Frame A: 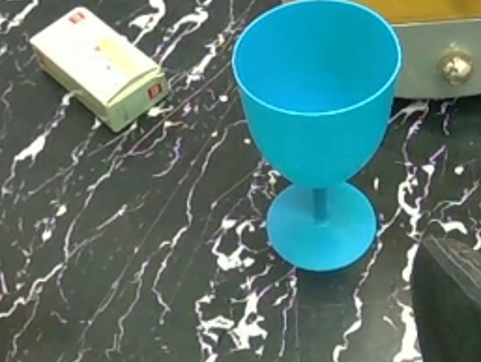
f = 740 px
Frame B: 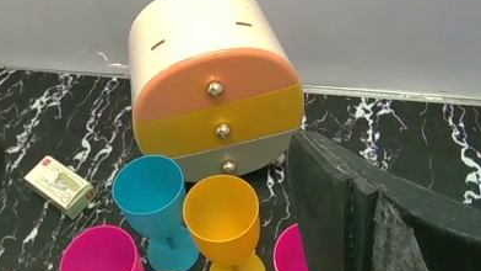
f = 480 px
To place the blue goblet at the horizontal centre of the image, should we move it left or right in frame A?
left
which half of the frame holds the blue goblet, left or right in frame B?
left
